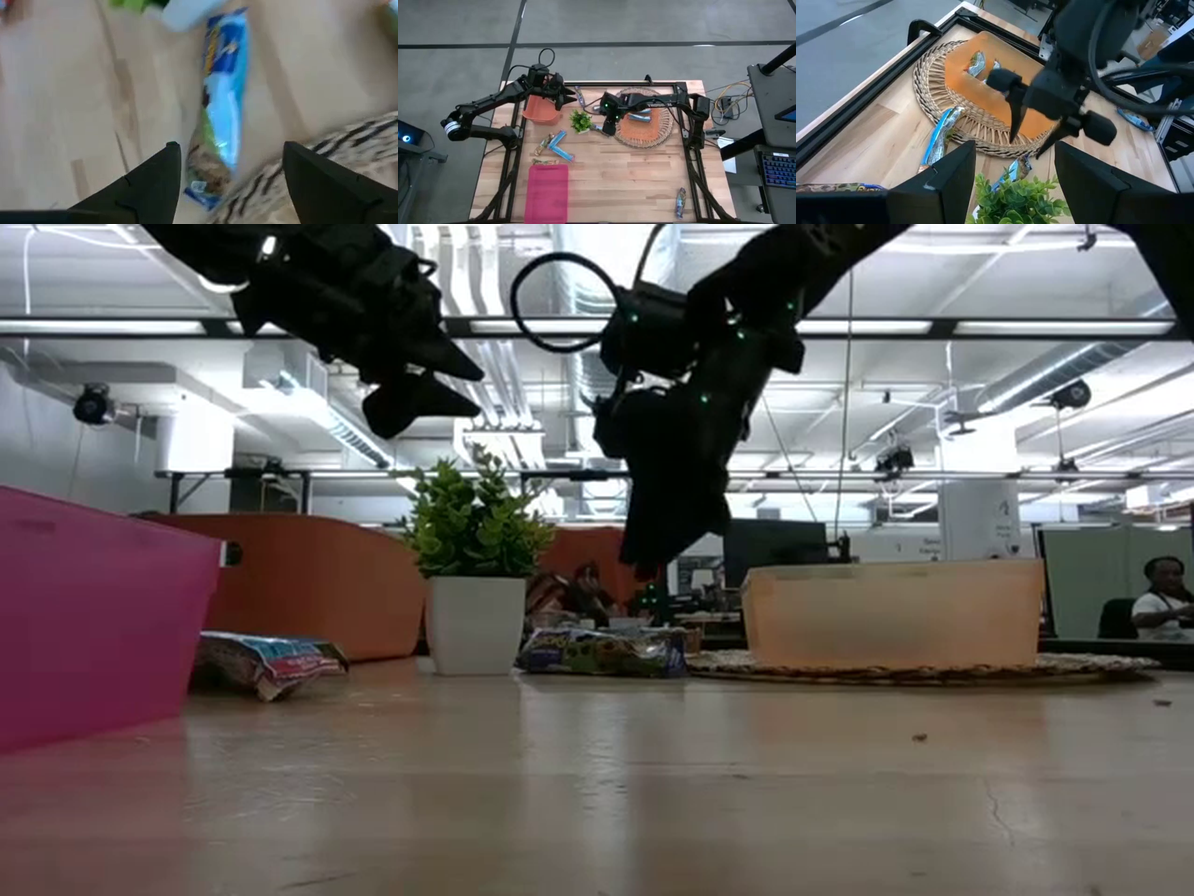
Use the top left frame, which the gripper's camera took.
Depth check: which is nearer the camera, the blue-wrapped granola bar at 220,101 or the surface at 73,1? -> The blue-wrapped granola bar at 220,101
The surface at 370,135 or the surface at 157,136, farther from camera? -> The surface at 157,136
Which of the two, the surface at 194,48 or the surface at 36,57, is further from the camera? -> The surface at 36,57
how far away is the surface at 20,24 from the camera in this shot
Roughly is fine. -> 23 cm
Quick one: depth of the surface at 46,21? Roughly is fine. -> 23 cm
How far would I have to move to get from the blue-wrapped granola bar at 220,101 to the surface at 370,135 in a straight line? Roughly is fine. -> 10 cm
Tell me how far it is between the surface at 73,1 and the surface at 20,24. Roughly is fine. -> 5 cm
